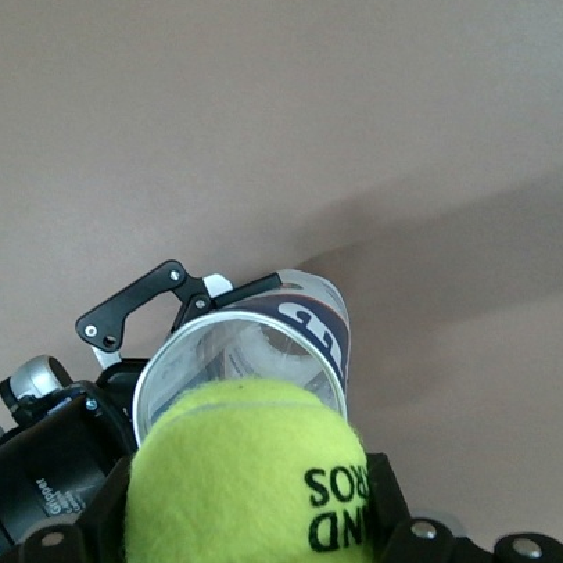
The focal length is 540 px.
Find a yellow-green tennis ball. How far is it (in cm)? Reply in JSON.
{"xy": [247, 510], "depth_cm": 11.7}
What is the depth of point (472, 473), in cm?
39.1
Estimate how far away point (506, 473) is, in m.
0.384
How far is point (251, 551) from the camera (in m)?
0.114
